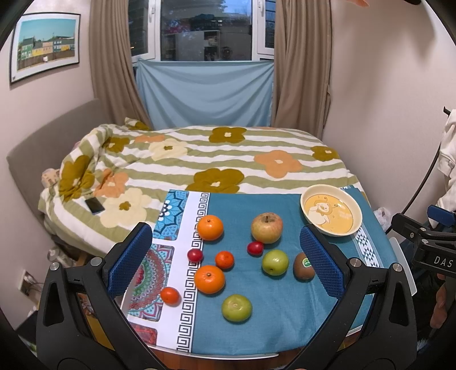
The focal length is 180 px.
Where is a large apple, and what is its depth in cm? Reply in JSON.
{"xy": [266, 228], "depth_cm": 34.8}
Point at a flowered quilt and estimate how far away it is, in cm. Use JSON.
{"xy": [128, 166], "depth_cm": 98.4}
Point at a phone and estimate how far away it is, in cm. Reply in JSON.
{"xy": [94, 204], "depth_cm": 69.2}
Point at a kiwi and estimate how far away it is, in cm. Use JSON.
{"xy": [303, 270], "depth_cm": 28.4}
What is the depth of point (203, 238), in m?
0.369
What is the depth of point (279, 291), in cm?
28.0
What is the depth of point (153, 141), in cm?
117.4
